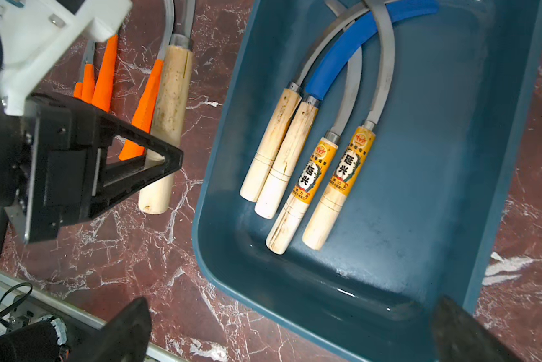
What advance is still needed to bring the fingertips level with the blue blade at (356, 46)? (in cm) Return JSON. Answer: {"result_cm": 26.7}
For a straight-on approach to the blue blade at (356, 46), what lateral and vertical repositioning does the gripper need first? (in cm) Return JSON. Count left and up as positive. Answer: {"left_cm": -7.2, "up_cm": 4.3}
